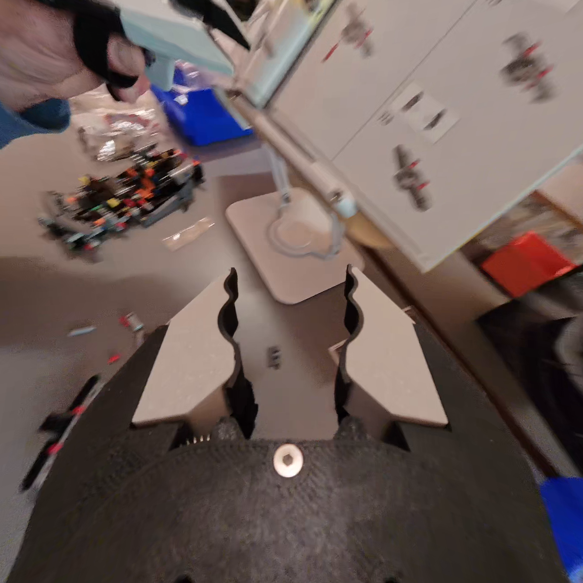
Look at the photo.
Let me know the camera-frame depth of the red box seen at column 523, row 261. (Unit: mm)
1649 mm from the camera.

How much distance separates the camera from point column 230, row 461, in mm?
Its depth is about 49 mm.

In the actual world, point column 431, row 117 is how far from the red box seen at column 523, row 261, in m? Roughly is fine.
It comes to 2.05 m.

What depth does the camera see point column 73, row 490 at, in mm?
Estimated at 48 mm.

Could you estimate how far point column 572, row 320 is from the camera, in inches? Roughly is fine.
Point column 572, row 320 sits about 11 in away.

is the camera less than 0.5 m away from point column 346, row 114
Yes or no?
Yes

